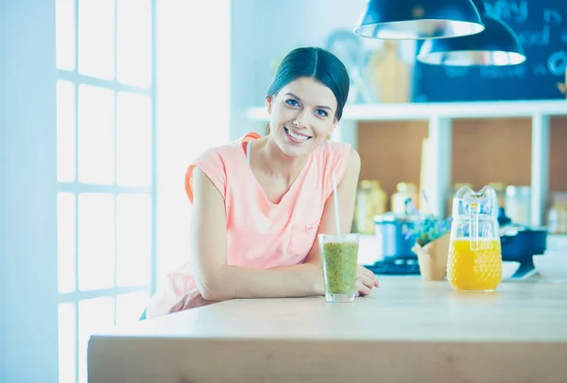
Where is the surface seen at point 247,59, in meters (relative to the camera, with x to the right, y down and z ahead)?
(-0.21, -0.76, 4.64)

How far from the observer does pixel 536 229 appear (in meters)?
2.50

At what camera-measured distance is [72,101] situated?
10.9 ft

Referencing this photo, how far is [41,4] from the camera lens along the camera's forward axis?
2795 mm

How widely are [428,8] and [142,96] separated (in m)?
2.14

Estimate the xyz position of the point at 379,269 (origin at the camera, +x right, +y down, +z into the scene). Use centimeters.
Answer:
(31, 25, 256)

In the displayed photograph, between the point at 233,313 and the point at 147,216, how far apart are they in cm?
268

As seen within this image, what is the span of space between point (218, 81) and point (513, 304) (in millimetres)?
3029

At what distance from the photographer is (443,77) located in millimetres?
4523

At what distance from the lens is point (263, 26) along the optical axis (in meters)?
4.82

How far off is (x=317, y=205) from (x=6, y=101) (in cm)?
118

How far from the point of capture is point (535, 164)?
4.12m

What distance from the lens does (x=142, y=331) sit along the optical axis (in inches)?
47.5

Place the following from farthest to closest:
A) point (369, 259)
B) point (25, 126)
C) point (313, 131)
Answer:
point (369, 259) → point (25, 126) → point (313, 131)

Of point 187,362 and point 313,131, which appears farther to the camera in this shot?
point 313,131

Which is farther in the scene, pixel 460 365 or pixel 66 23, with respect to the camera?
pixel 66 23

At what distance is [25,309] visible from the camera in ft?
9.20

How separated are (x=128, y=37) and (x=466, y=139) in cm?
194

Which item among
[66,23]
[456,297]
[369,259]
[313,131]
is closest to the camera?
[456,297]

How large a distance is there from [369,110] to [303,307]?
2.94 meters

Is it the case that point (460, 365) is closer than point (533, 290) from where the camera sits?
Yes

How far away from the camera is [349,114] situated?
4.42m

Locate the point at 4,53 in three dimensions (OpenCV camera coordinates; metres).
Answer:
(-0.93, -0.46, 2.68)
